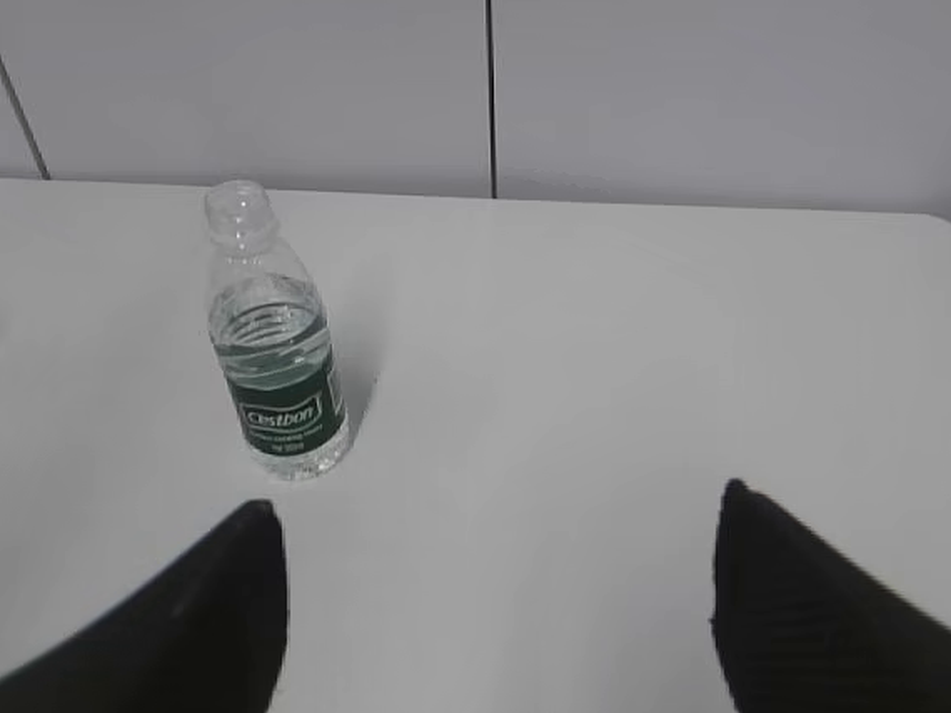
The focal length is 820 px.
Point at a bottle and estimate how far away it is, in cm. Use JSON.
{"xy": [267, 326], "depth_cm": 41.4}
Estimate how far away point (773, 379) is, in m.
0.54
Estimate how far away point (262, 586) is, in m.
0.11
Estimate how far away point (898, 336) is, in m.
0.57
